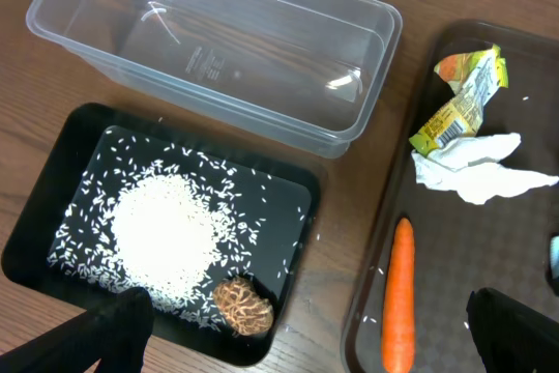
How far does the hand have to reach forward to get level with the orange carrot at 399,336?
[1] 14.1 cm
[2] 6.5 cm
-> [1]
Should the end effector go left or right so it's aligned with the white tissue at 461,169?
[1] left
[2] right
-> [2]
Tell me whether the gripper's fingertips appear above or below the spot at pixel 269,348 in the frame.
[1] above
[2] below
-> [1]
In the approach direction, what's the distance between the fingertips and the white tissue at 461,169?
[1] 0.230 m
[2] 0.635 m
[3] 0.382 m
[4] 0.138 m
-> [1]
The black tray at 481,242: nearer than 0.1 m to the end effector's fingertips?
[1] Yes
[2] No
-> [2]
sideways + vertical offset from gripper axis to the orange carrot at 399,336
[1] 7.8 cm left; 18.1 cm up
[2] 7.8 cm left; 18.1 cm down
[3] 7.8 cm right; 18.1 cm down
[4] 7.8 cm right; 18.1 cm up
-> [3]
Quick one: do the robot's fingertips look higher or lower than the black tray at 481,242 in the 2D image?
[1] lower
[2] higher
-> [1]
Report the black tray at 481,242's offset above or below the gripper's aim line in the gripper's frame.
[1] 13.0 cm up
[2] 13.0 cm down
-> [2]
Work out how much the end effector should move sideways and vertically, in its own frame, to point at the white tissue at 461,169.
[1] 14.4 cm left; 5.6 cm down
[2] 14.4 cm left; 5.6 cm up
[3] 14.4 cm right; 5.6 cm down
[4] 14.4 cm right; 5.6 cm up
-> [3]
